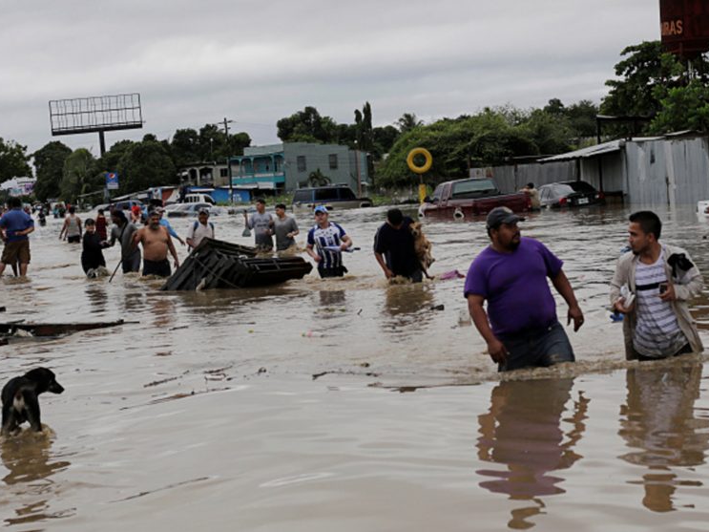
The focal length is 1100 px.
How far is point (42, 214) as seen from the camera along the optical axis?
61986mm

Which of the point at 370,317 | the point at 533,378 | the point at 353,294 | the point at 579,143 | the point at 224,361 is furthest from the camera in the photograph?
the point at 579,143

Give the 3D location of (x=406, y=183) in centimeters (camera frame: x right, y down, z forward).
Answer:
(339, -531, 7161)

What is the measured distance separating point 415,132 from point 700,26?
2457 centimetres

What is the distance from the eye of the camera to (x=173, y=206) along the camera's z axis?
192ft

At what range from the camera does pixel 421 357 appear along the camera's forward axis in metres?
10.4

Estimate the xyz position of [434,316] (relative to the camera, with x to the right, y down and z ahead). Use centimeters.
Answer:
(96, 61, 1335)

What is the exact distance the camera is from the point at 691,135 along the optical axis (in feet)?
130

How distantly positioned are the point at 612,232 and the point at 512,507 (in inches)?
893

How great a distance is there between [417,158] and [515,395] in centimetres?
5384

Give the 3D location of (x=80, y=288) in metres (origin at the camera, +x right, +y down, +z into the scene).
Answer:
(-5.20, 0.44, 20.81)

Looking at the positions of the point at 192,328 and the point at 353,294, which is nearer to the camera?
the point at 192,328

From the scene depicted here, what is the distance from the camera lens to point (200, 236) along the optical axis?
71.7ft

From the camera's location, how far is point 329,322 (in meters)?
13.4

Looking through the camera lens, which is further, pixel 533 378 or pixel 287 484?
pixel 533 378

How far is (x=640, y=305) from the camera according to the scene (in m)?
8.01

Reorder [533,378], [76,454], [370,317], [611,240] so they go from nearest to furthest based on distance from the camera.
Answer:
[76,454]
[533,378]
[370,317]
[611,240]

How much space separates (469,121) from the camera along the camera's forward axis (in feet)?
228

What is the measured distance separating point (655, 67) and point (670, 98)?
1823cm

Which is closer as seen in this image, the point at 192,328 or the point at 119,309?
the point at 192,328

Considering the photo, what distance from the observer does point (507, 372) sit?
821 cm

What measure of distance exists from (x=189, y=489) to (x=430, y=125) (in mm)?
71681

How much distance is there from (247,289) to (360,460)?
40.9 feet
